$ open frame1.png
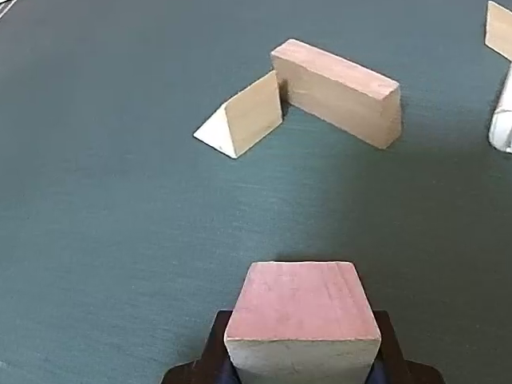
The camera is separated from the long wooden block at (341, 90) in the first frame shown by 18.9 centimetres.
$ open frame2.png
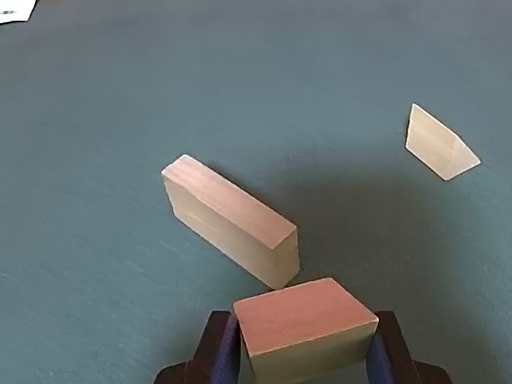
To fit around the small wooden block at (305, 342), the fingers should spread 3.3 centimetres.
